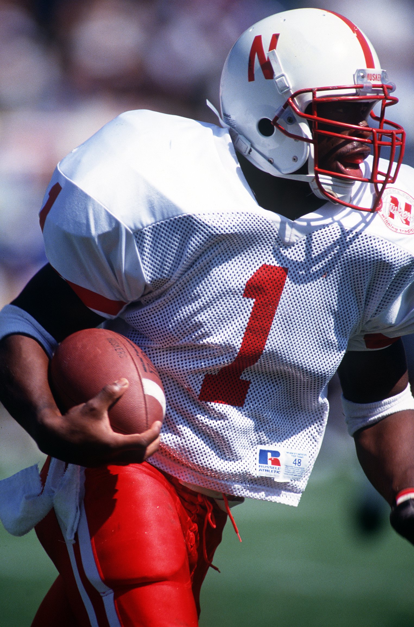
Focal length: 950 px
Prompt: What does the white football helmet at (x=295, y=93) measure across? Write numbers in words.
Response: twenty-six centimetres

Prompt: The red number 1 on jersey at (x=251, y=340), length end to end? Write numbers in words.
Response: twenty-two centimetres

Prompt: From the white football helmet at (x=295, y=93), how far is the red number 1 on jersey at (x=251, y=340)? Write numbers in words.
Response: thirty-eight centimetres

